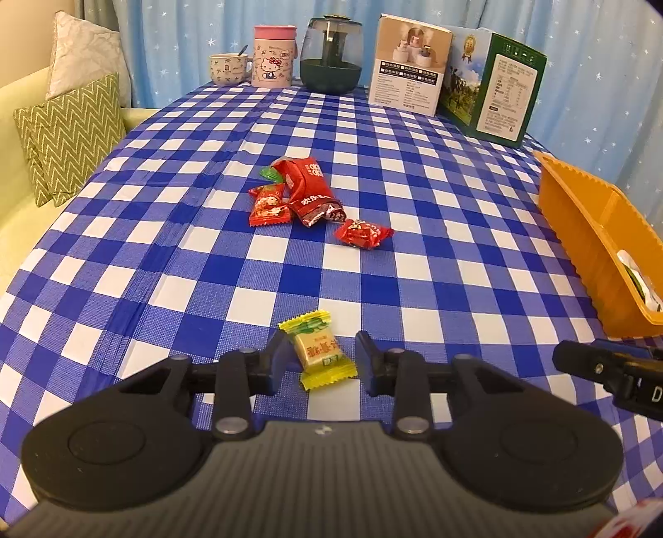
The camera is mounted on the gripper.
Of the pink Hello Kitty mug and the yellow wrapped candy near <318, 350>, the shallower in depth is the yellow wrapped candy.
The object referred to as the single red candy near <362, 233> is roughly 3.6 cm long.
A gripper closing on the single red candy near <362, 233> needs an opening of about 2.0 cm.
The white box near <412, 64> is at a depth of 46.0 cm.
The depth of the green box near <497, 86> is 39.7 cm.
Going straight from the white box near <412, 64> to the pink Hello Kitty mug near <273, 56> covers 26.7 cm.
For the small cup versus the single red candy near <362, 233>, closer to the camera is the single red candy.
